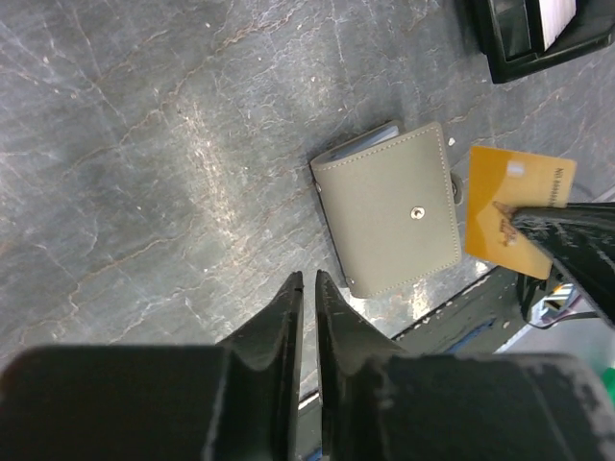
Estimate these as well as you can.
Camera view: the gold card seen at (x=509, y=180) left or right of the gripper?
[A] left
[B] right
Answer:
B
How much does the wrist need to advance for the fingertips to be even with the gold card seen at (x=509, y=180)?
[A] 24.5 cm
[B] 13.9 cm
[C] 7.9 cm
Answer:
C
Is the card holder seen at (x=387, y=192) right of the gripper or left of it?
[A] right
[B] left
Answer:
A
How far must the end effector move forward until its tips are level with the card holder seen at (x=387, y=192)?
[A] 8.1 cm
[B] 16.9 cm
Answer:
A
